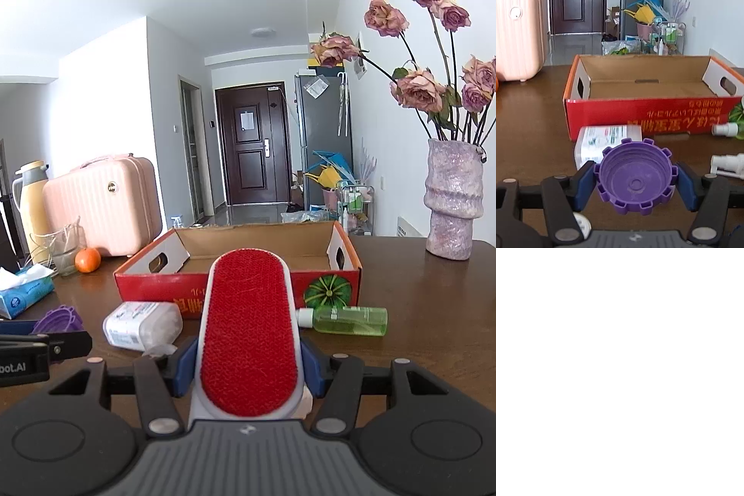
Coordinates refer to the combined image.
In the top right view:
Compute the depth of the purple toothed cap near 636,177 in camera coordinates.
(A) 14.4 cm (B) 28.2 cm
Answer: A
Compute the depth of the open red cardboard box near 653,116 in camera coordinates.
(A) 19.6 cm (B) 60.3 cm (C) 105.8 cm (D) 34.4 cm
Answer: D
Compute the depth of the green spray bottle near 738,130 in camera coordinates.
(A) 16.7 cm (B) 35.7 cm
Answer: B
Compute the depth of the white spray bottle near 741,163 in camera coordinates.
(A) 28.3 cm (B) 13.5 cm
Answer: A
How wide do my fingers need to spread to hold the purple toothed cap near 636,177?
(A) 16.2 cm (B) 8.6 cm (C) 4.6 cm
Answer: C
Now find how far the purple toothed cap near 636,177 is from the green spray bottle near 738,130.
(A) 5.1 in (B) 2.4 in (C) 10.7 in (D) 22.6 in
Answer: C
